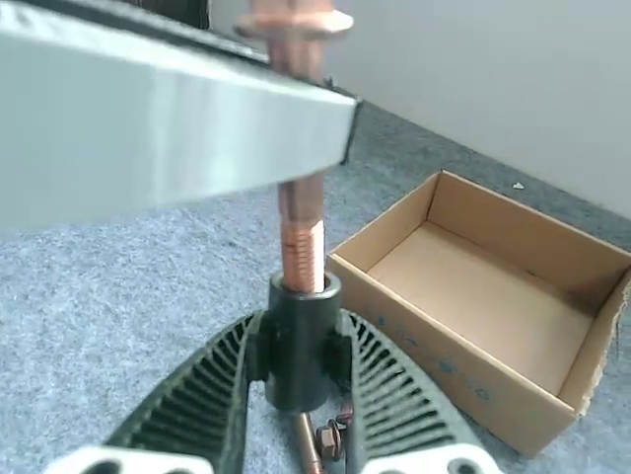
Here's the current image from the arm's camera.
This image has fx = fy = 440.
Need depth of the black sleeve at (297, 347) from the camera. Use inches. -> approximately 4.3 in
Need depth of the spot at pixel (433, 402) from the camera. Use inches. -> approximately 3.4 in
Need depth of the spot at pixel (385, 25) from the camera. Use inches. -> approximately 20.2 in
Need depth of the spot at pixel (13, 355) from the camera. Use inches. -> approximately 10.4 in
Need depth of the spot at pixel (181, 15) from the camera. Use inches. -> approximately 28.3 in
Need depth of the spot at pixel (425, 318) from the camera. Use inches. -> approximately 9.5 in
